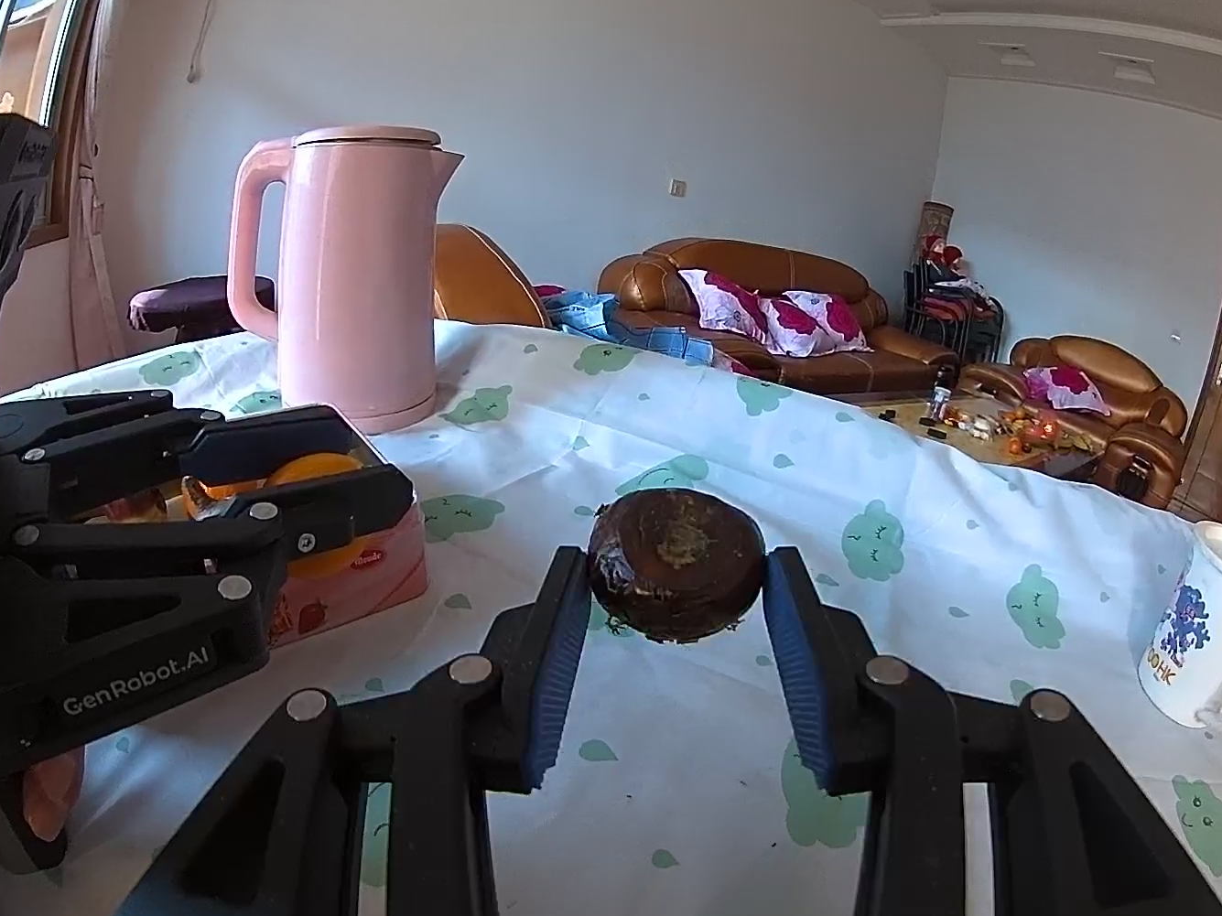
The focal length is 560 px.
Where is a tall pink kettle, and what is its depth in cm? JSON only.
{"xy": [348, 321], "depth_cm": 35.5}
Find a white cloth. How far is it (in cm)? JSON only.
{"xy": [678, 837], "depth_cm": 14.6}
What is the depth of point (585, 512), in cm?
33.9
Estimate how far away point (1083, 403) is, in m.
2.603
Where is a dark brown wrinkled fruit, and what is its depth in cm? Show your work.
Location: (678, 561)
Opposite edges: (589, 565), (765, 565)
Apparent size = 765 - 589 = 176 px
Actual size ~ 3.7 cm
Distance from the camera = focal length * actual size / apparent size = 560 * 3.7 / 176 = 11.8 cm
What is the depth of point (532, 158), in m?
2.381
